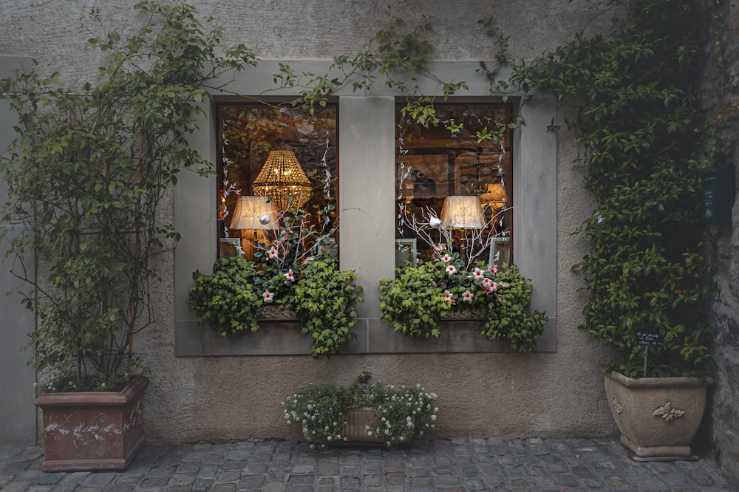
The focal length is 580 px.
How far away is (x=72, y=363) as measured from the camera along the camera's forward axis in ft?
14.6

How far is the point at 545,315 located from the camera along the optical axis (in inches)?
198

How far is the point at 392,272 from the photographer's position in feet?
16.6

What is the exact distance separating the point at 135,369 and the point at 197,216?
54.8 inches

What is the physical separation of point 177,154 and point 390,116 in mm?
1796

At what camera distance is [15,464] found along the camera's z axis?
4.51 metres

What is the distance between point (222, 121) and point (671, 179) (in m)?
3.75

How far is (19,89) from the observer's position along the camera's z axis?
4781 mm

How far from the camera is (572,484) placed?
13.5ft

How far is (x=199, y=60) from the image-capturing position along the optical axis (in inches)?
186

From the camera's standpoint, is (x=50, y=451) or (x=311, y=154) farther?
(x=311, y=154)

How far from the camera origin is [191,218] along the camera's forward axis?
4.94 metres

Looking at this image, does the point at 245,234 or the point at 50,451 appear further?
the point at 245,234

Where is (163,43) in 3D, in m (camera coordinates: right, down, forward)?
(-1.63, -1.60, 4.64)

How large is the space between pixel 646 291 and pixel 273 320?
10.1 feet

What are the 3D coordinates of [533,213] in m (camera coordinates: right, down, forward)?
(1.41, -0.28, 5.05)

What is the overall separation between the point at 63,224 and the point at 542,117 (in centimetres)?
397

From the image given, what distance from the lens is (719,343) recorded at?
4.33 m

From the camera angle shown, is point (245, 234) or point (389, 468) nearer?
point (389, 468)

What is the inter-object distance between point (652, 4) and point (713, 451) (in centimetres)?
345

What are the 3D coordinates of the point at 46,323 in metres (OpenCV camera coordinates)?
(-2.46, 0.60, 4.46)
